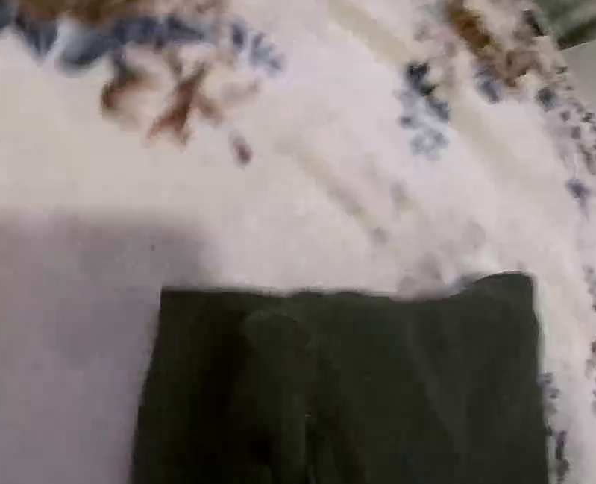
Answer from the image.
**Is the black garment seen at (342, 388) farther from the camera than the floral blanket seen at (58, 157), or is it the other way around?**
The black garment.

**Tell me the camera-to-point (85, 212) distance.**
134mm.

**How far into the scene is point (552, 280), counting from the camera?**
346mm.

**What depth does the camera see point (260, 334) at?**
138mm.

